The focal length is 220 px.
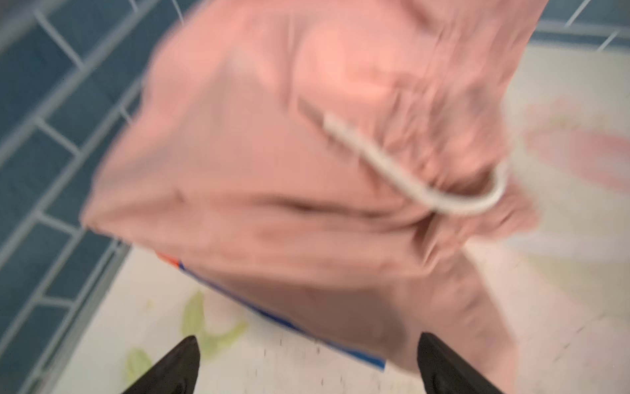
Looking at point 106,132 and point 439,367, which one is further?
point 106,132

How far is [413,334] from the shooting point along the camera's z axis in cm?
14.0

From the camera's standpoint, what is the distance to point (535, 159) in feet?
0.802

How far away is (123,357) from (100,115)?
227mm

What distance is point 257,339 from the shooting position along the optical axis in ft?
0.559

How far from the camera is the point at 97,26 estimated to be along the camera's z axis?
0.229 meters

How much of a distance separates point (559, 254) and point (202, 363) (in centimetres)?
31.2

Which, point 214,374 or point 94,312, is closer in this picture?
point 214,374

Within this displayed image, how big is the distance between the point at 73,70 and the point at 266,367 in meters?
0.306

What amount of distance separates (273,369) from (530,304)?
0.688ft

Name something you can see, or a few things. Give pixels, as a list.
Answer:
- rainbow-striped shorts (283, 323)

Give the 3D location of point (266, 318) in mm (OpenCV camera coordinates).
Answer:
(-40, 93, 175)

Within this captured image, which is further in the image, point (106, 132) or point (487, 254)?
point (106, 132)

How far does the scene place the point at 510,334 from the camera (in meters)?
0.165

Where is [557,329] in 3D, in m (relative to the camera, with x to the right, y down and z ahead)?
(0.187, 0.095, 0.171)

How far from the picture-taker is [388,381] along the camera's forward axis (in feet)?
0.508

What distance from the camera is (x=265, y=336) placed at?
6.74 inches

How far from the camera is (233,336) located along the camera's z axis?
17.2 centimetres
